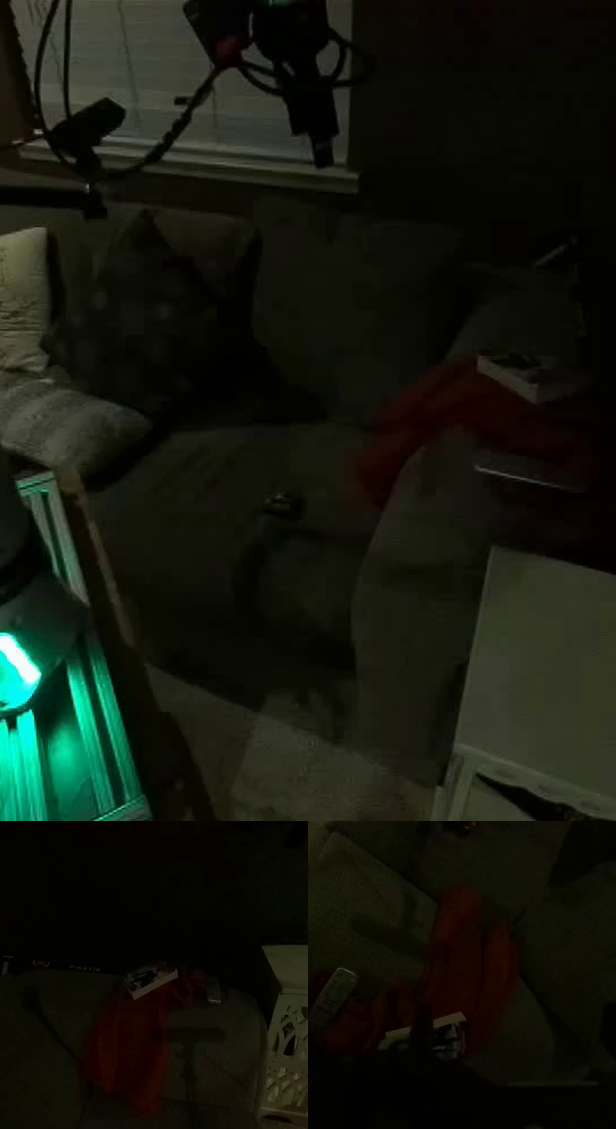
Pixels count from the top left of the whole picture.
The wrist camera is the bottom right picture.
**Question:** For a 3 cm opening, is the remote control at pixel 334,996 narrow enough?
**Answer:** Nope.

**Question:** What's the distance to the sofa at pixel 338,915 from the camera position, in centimeters? Reply in plain English.
**Answer:** 62 cm or so.

**Question:** Checking: how far is the remote control at pixel 334,996 from my camera right now, in centimeters? Reply in plain English.
**Answer:** Roughly 62 cm.

**Question:** What's the depth of the book at pixel 449,1035 in this frame, in centimeters? Reply in plain English.
**Answer:** The camera is 68 cm from the book at pixel 449,1035.

